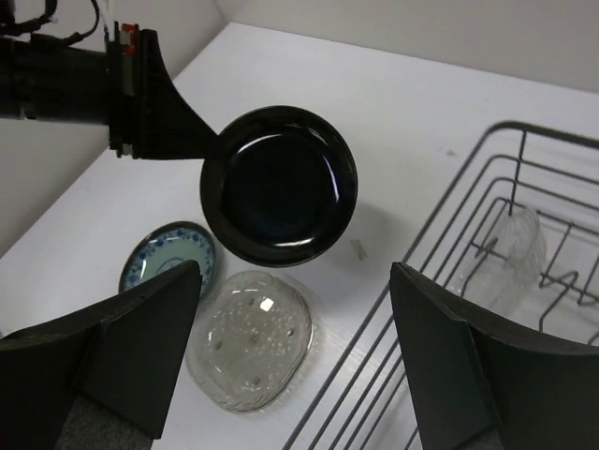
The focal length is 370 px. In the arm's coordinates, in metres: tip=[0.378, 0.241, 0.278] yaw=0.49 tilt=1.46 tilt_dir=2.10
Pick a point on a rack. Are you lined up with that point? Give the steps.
Rack: pixel (487, 178)
Spot straight below the gripper: (383, 381)
Error right in the picture ≈ 0.143 m
Error up in the picture ≈ 0.209 m
Picture right, in the arm's axes = (cos(yaw), sin(yaw)) = (cos(0.49), sin(0.49)) = (0.882, 0.471)
Picture up, in the arm's axes = (-sin(yaw), cos(yaw)) = (-0.471, 0.882)
Move = error right × picture right + error up × picture up = 0.143 × (0.882, 0.471) + 0.209 × (-0.471, 0.882) = (0.028, 0.252) m
Goal = tip + move = (0.378, 0.241) + (0.028, 0.252) = (0.406, 0.493) m
Distance to move = √(0.028² + 0.252²) = 0.254 m
Lined up (within 0.02 m)? 0.254 ≥ 0.02, so no
